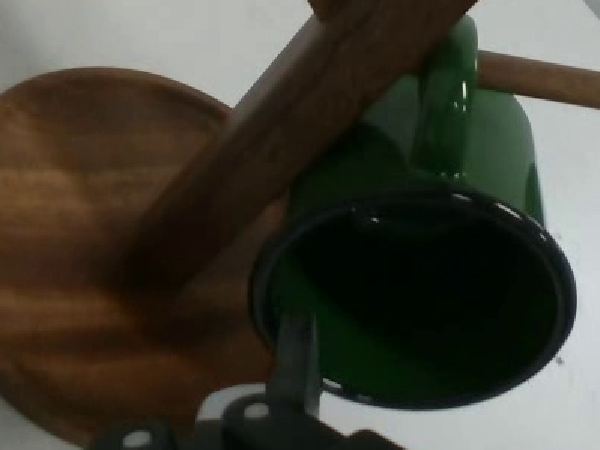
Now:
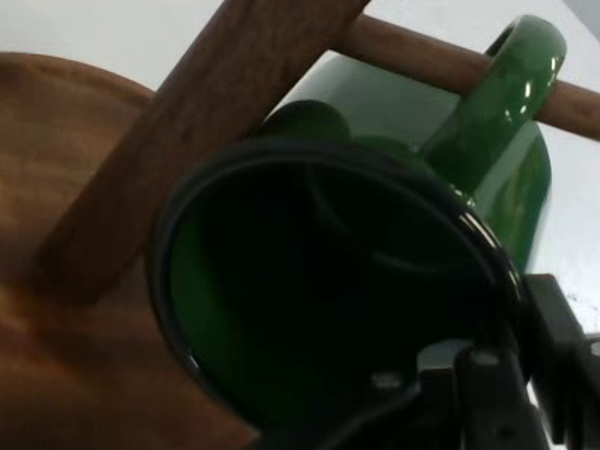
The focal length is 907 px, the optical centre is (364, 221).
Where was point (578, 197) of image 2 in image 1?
[564, 150]
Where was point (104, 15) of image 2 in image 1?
out of view
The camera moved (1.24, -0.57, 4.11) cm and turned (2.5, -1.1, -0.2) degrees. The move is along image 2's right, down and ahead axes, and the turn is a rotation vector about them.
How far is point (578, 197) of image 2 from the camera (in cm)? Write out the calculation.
In image 1: (564, 150)
Lens distortion: small
With the camera's turn undone = (564, 150) rotated by (-2.5, 1.1, 0.2) degrees = (582, 190)
Disparity in y = 190 - 197 = -7 px, too small to triangulate
Estimated depth ≈ 52.3 cm
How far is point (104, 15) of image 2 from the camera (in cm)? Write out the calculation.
In image 1: out of view, so can't triangulate
Estimated depth ≈ 36.7 cm
